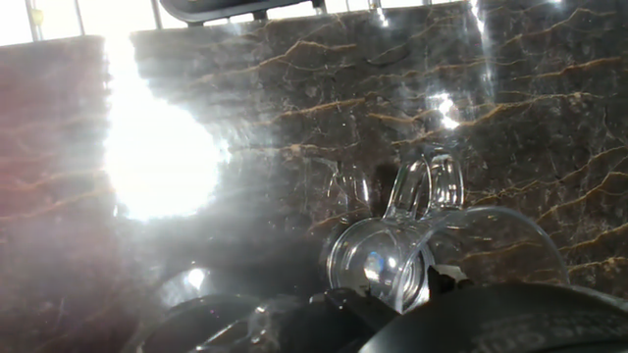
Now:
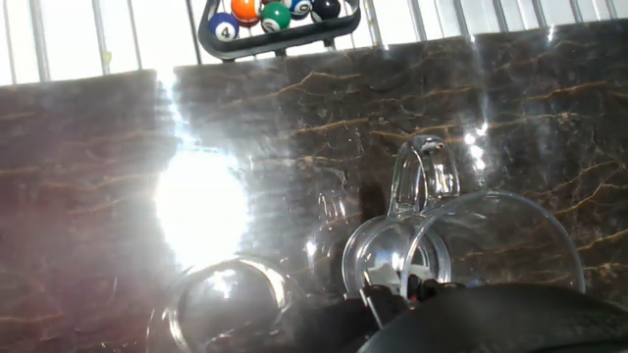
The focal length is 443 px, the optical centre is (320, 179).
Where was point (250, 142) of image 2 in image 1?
[226, 128]
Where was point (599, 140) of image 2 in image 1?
[610, 123]
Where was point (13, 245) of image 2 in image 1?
out of view
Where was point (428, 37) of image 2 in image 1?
[433, 1]
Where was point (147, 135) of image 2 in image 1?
[95, 120]
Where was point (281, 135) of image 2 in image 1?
[262, 119]
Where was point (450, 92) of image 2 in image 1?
[457, 67]
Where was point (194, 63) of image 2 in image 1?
[153, 27]
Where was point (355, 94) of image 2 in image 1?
[350, 69]
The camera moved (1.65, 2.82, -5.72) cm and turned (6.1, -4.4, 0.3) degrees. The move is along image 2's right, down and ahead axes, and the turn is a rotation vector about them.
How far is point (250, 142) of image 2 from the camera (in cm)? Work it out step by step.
Same point in image 1: (226, 128)
Lens distortion: small
Without the rotation = (226, 128) rotated by (-6.1, 4.4, -0.3) degrees = (261, 176)
Disparity in y = 176 − 142 = 34 px
Pixels from centre = 176 − 179 = -3 px
Depth = (focal length × move down − pixels from centre × move ahead) ÷ disparity = (443 × 2.82 − (-3) × (-5.72)) ÷ 34 = (1249.26 − 17.16) ÷ 34 = 1232.1 ÷ 34 = 36.2 cm
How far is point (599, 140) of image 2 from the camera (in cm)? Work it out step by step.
Same point in image 1: (610, 123)
Lens distortion: small
Without the rotation = (610, 123) rotated by (-6.1, 4.4, -0.3) degrees = (658, 167)
Disparity in x = 658 − 599 = 59 px
Pixels from centre = 658 − 320 = 338 px
Depth = (focal length × move right − pixels from centre × move ahead) ÷ disparity = (443 × 1.65 − 338 × (-5.72)) ÷ 59 = (730.95 − (-1933.36)) ÷ 59 = 2664.31 ÷ 59 = 45.2 cm
